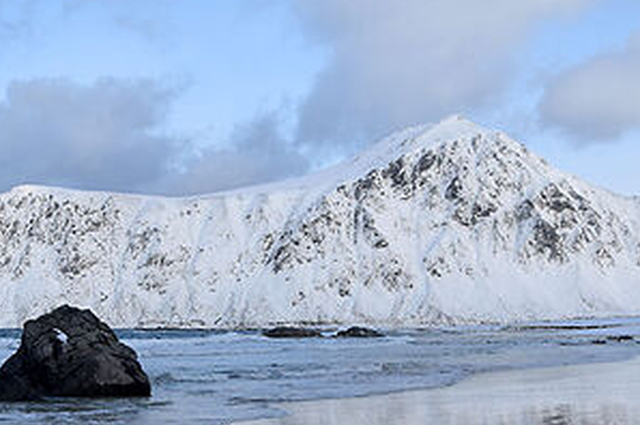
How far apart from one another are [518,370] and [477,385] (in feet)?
34.4

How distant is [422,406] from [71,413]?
8.57 metres

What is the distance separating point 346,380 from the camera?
34302 millimetres

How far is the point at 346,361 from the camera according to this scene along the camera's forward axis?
164ft

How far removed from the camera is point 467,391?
2728cm

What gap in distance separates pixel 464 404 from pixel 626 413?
414 centimetres

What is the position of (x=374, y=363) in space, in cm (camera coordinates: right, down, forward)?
(278, 783, 4775)

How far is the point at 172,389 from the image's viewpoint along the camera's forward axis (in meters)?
30.9

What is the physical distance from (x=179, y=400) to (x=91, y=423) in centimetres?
665

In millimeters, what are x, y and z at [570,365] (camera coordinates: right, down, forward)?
(11218, 6994, 42424)

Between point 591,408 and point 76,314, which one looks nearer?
point 591,408

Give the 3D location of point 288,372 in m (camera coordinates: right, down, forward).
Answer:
(-1.37, 7.05, 40.49)

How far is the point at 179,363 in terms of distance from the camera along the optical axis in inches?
1946

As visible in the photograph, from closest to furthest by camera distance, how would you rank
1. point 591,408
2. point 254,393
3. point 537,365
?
point 591,408 < point 254,393 < point 537,365

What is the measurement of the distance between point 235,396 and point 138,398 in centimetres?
288

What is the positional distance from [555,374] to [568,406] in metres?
15.0

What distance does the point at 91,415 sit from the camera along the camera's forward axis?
21.8 meters

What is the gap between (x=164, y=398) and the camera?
89.1 ft

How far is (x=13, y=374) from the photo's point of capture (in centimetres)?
2734

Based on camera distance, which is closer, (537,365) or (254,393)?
(254,393)

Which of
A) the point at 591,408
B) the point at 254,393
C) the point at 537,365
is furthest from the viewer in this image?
the point at 537,365

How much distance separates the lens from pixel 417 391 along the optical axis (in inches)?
1106
